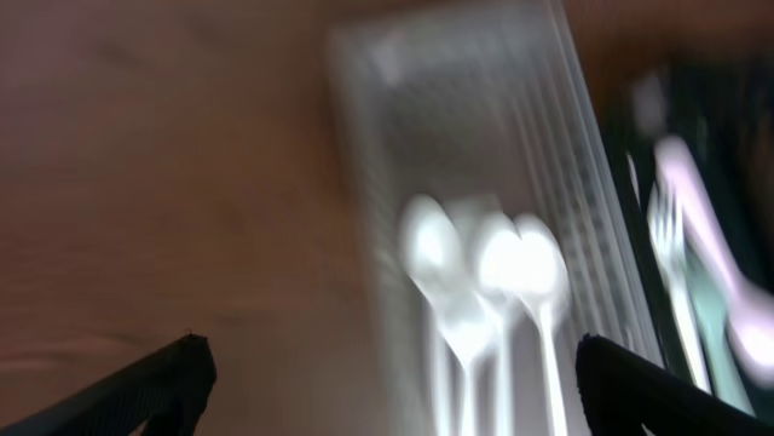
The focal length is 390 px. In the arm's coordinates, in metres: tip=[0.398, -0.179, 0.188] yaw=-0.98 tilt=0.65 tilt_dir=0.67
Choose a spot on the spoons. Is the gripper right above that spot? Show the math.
Spoons: at (484, 273)
Going straight down, the gripper lands at: (404, 316)
Offset right in the image ≈ 0.059 m
Offset up in the image ≈ 0.032 m
Image right, in the arm's axes = (cos(yaw), sin(yaw)) = (cos(-0.98), sin(-0.98)) = (0.557, -0.830)
Image up, in the arm's axes = (-sin(yaw), cos(yaw)) = (0.830, 0.557)
Move = offset right × image right + offset up × image up = 0.059 × (0.557, -0.830) + 0.032 × (0.830, 0.557) = (0.059, -0.031) m
Goal = tip + move = (0.398, -0.179) + (0.059, -0.031) = (0.457, -0.210) m
Length of the move = √(0.059² + (-0.031)²) = 0.067 m
Lined up (within 0.02 m)? 0.067 ≥ 0.02, so no
